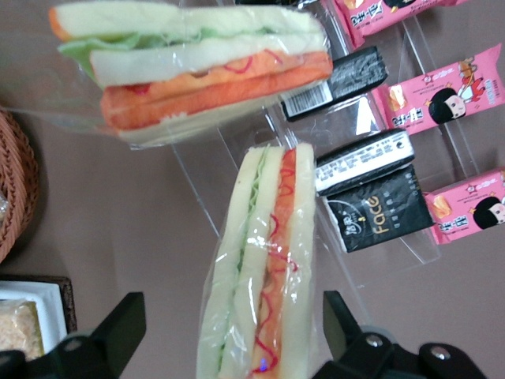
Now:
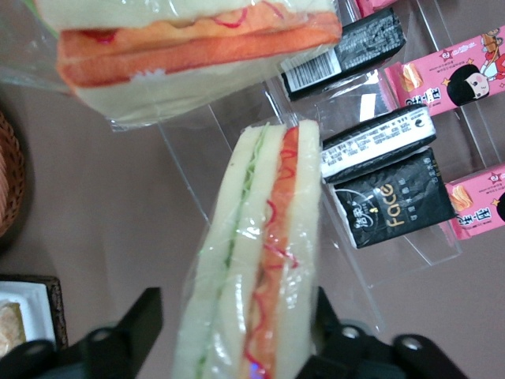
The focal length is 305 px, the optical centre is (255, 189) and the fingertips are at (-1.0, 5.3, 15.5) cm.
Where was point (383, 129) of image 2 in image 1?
[368, 149]
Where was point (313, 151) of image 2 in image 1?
[308, 171]
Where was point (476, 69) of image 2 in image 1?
[454, 92]
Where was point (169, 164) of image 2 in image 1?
[177, 174]
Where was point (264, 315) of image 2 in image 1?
[271, 310]
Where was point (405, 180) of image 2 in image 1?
[389, 193]
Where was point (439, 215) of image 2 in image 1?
[419, 223]
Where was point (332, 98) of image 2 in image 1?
[326, 116]
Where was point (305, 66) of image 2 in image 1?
[301, 95]
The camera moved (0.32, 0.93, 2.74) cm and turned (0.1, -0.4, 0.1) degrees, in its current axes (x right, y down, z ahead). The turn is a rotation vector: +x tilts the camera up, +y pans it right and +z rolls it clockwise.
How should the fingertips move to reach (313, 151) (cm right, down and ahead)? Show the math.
In image 1: (308, 171)
Lens distortion: small
Without the rotation = (308, 171) rotated by (-0.1, 0.4, -0.1) degrees = (310, 171)
Shift in y = 171 - 151 = 20 px
Pixels from centre = 171 - 189 = -18 px
Depth = (focal length * move down - pixels from centre * move ahead) / shift = (305 * 0.93 - (-18) * 2.74) / 20 = (283.65 - (-49.32)) / 20 = 332.97 / 20 = 16.6 cm
Right of the camera = (x - centre x) * depth / focal length = (313 - 255) * 16.6 / 305 = 3.2 cm
Down from the camera = (y - centre y) * depth / focal length = (151 - 189) * 16.6 / 305 = -2.1 cm
From the fingertips = (right, down, depth) - fingertips = (3.2, -2.1, 16.6) - (-1.0, 5.3, 15.5) = (4.2, -7.4, 1.1) cm
Between the fingers? no
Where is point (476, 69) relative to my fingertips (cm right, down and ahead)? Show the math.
In image 1: (454, 92)
Lens distortion: small
Without the rotation = (454, 92) rotated by (-0.1, 0.4, -0.1) degrees = (457, 92)
Shift in y = 92 - 69 = 23 px
Pixels from centre = 92 - 189 = -97 px
Depth = (focal length * move down - pixels from centre * move ahead) / shift = (305 * 0.93 - (-97) * 2.74) / 23 = (283.65 - (-265.78)) / 23 = 549.43 / 23 = 23.9 cm
Right of the camera: about 17.5 cm
Down from the camera: about -9.5 cm
From the fingertips = (right, down, depth) - fingertips = (17.5, -9.5, 23.9) - (-1.0, 5.3, 15.5) = (18.5, -14.8, 8.4) cm
Between the fingers? no
